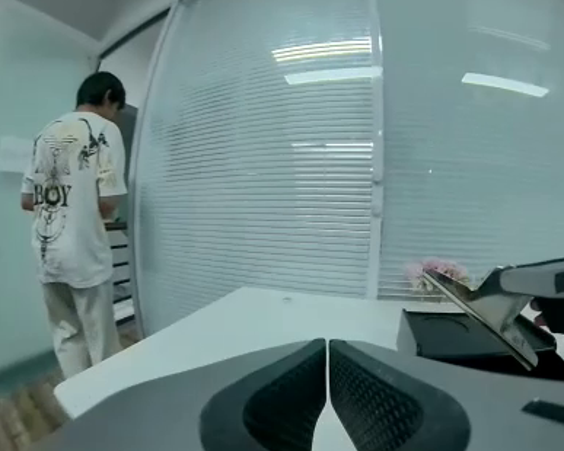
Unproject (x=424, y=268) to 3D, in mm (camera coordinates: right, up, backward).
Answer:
(386, -116, -512)

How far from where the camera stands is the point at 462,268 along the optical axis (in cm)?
48.4

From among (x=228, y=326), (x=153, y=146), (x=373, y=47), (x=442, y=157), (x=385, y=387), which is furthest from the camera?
(x=153, y=146)

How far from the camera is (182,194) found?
88.4 centimetres

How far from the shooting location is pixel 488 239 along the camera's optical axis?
48.7cm

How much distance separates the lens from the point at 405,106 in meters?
0.583

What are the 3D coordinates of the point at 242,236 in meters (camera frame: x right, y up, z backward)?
(-0.139, -0.038, -0.779)

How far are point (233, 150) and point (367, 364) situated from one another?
32.38 inches

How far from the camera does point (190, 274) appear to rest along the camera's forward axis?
34.30 inches

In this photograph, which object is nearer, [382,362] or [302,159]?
[382,362]

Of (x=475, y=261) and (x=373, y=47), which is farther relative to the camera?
(x=373, y=47)

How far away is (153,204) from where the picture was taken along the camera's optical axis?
0.951 metres

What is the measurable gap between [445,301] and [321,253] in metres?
0.416

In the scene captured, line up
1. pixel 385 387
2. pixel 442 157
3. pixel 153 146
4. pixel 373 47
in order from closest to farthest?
pixel 385 387
pixel 442 157
pixel 373 47
pixel 153 146

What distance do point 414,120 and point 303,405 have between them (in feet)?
2.488

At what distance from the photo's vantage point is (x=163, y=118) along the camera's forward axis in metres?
0.945

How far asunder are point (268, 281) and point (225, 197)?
0.343 meters

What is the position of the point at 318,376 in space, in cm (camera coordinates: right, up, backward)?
(1.5, -7.2, -9.0)

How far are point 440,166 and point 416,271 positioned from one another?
13.03 inches

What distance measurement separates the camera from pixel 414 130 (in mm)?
575

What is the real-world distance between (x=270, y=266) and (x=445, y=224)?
0.577 m

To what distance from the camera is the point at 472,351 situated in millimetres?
207

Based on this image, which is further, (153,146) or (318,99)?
(153,146)
